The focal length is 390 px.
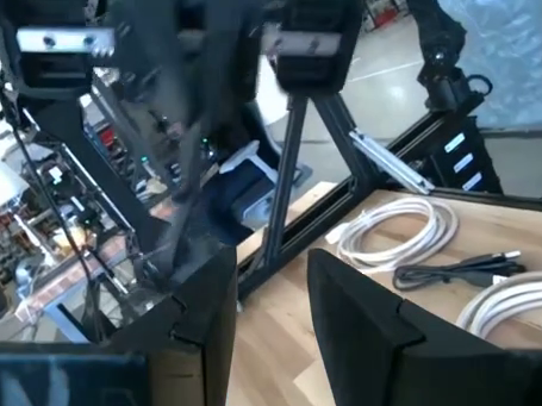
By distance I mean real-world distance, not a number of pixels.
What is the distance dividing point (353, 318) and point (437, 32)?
2.463 ft

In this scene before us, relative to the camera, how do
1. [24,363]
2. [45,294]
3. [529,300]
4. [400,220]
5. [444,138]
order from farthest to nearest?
[45,294], [444,138], [400,220], [529,300], [24,363]

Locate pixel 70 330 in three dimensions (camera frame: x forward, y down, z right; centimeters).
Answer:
(159.5, 55.3, -86.8)

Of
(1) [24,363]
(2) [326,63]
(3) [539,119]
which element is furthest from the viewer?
(3) [539,119]

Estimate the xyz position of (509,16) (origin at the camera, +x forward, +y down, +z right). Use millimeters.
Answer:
(2155, -1001, 1269)

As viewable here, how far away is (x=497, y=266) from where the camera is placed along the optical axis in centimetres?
38.7

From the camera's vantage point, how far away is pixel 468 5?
7.364 feet

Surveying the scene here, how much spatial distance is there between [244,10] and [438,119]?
0.678 meters

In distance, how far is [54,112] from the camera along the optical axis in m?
0.484

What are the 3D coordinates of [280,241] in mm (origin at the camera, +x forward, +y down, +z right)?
(643, 63, 14)

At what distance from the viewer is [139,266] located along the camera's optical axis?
53.2 cm

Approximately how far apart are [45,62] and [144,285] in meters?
0.407

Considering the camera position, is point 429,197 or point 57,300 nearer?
point 429,197

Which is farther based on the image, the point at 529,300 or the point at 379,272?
the point at 379,272

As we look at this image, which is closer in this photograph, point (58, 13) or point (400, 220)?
point (58, 13)

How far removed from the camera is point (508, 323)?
1.156 ft

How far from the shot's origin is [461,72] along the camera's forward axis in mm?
760

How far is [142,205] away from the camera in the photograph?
53.8 cm

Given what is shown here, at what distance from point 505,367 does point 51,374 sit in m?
0.044

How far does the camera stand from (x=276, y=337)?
0.497m

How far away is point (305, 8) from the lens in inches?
8.32

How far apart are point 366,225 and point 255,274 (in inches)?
7.51

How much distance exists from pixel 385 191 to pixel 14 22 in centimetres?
60.0
